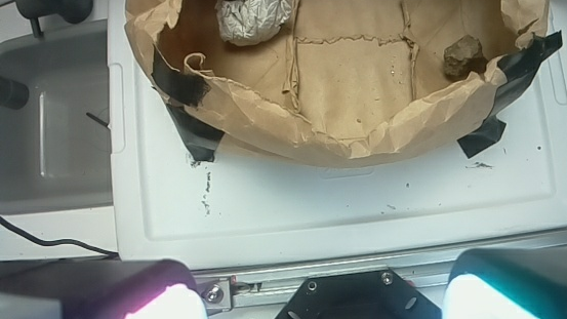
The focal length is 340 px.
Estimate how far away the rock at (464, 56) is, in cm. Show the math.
Actual size ≈ 3.3 cm
Edge pixels: (443, 65), (482, 49)
Size in pixels = √((482 - 443)² + (65 - 49)²) = 42 px
Depth = focal length · actual size / size in pixels = 340 · 3.3 / 42 = 26.7 cm
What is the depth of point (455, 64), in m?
0.275
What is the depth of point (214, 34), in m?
0.307
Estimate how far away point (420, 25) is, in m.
0.300
